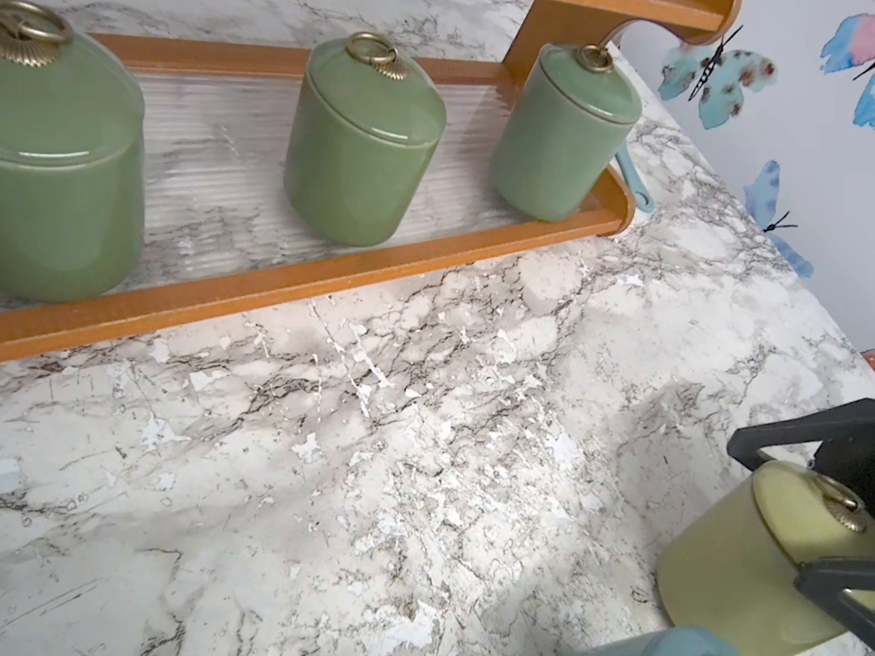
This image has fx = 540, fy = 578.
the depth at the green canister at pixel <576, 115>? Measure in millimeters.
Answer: 347mm.
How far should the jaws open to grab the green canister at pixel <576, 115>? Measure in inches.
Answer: 2.9in.
